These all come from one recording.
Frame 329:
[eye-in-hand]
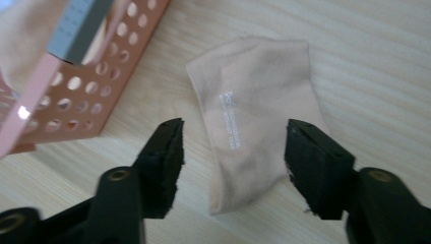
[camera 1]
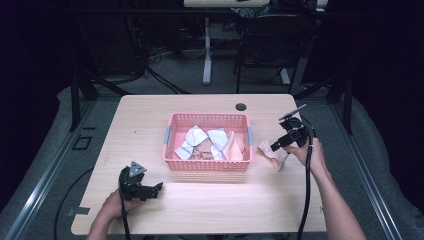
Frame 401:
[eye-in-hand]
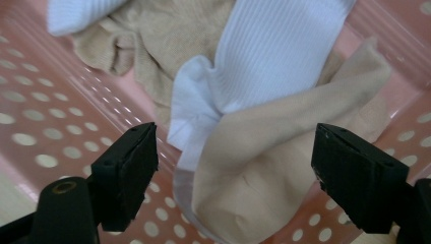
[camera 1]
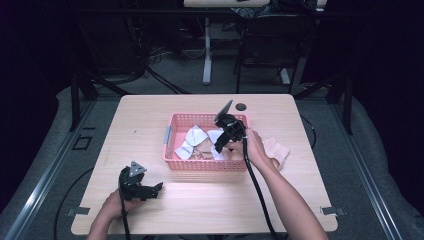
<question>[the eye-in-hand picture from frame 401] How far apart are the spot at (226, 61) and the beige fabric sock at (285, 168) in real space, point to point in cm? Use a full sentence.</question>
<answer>Taking depth into account, the spot at (226, 61) and the beige fabric sock at (285, 168) are 7.4 centimeters apart.</answer>
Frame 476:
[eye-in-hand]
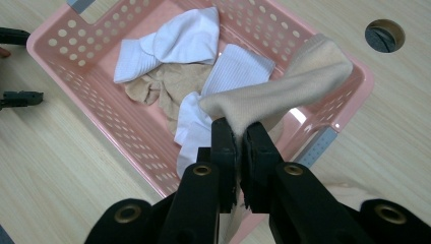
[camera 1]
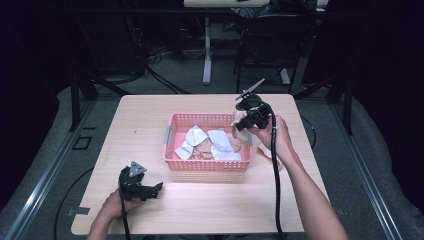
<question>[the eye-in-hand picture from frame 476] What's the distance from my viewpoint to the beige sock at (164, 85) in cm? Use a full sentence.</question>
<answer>Looking through the camera, the beige sock at (164, 85) is about 27.8 centimeters away.</answer>
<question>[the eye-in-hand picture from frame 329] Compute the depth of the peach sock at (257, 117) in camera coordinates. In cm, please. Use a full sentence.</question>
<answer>From where the picture was taken, the peach sock at (257, 117) is about 16.7 centimeters away.</answer>
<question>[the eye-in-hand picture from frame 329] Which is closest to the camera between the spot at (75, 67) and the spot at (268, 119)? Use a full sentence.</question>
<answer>Between the spot at (75, 67) and the spot at (268, 119), the one more in the foreground is the spot at (75, 67).</answer>
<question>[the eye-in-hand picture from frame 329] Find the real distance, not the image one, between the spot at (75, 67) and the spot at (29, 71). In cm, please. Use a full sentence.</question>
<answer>A string stretched from the spot at (75, 67) to the spot at (29, 71) would measure 7.2 centimeters.</answer>
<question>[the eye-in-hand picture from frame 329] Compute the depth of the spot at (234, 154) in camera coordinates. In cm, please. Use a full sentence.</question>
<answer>The depth at the spot at (234, 154) is 16.6 centimeters.</answer>
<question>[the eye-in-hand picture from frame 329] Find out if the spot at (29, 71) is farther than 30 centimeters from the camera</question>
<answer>No</answer>
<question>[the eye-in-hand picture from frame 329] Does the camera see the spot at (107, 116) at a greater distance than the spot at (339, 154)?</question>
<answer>Yes</answer>
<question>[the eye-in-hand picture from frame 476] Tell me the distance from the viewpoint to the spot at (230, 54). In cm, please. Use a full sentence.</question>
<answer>From the look of it, the spot at (230, 54) is 28.4 centimeters from the camera.</answer>
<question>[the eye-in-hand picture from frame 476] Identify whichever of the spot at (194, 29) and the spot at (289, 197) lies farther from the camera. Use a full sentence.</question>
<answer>Between the spot at (194, 29) and the spot at (289, 197), the object deeper in the scene is the spot at (194, 29).</answer>
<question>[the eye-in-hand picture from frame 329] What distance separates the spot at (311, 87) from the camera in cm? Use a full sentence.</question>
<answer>Along the camera's viewing axis, the spot at (311, 87) is 16.3 centimeters out.</answer>
